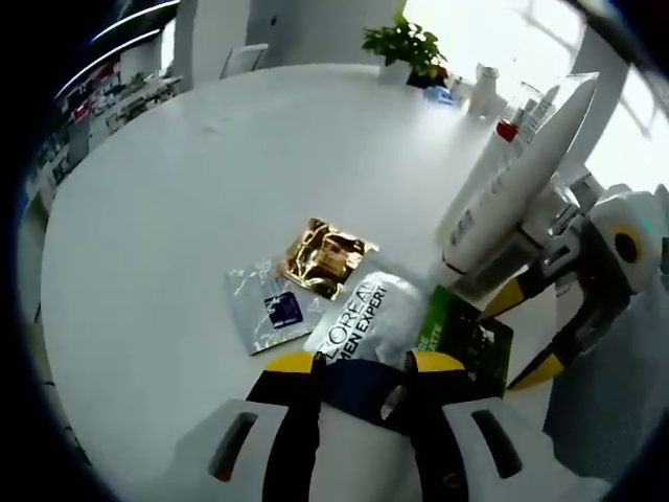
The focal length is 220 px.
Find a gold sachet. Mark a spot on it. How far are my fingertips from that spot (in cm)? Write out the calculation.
Where the fingertips would meet: at (350, 341), depth ≈ 12.4 cm
Gold sachet: at (321, 258), depth ≈ 16.8 cm
Forward = object depth − fingertip depth = 16.8 − 12.4 = 4.4 cm
Right of the fingertips ≈ -2.3 cm
Down from the fingertips ≈ -4.9 cm
Total distance = √(forward² + right² + down²) = √(4.4² + (-2.3)² + (-4.9)²) = 7.0 cm
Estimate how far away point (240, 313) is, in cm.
13.2
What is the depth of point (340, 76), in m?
0.65
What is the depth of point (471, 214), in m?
0.12
